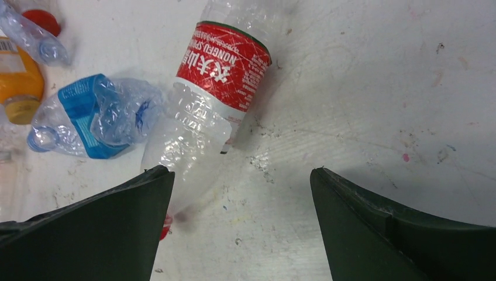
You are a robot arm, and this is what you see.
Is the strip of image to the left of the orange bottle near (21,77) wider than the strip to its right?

No.

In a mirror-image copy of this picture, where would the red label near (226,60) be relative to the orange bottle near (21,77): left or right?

Left.

